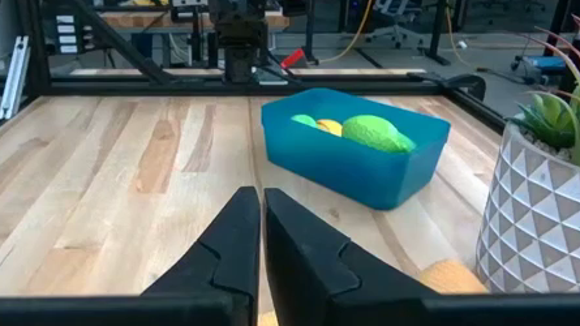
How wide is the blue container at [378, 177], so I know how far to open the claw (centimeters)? 19.3 centimeters, roughly.
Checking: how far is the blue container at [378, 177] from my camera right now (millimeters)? It's roughly 413 millimeters from the lens.
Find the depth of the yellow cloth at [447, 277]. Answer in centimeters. That's 27.4 centimeters.
